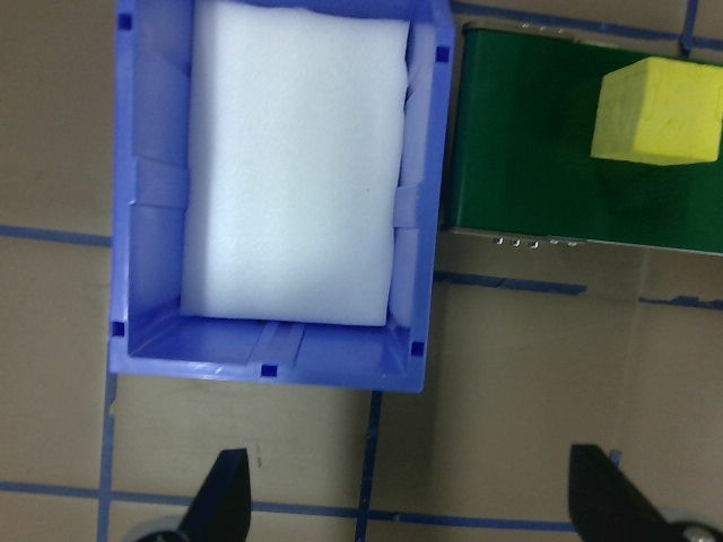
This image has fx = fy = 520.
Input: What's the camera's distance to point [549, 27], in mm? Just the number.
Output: 455
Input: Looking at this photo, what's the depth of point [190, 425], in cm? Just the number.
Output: 47.3
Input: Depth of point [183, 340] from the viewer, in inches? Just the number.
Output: 14.6
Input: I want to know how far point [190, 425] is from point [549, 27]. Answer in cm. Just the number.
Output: 47.5
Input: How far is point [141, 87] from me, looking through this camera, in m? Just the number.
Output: 0.322
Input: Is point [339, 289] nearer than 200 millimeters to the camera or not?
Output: No.
